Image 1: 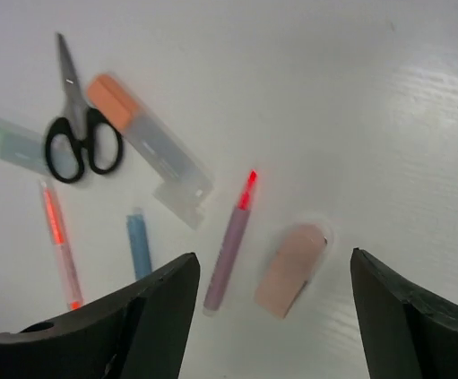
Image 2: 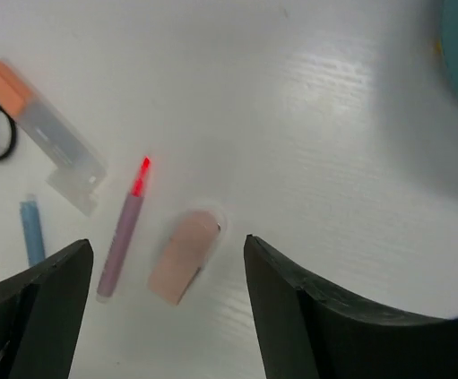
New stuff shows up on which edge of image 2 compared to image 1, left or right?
right
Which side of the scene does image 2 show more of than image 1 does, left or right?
right
